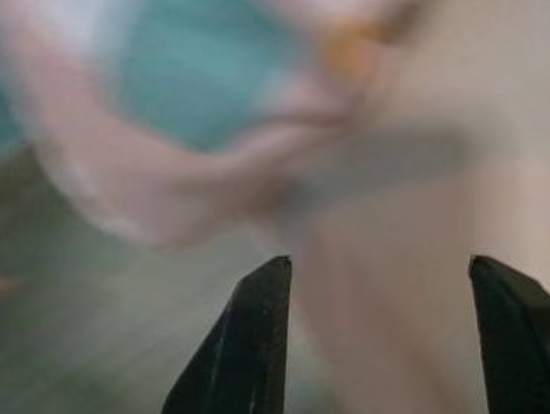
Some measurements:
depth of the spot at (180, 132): 15.2 centimetres
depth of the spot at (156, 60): 13.2 centimetres
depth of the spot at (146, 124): 14.6 centimetres
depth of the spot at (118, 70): 13.7 centimetres
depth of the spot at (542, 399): 7.4 centimetres
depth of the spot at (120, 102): 14.3 centimetres
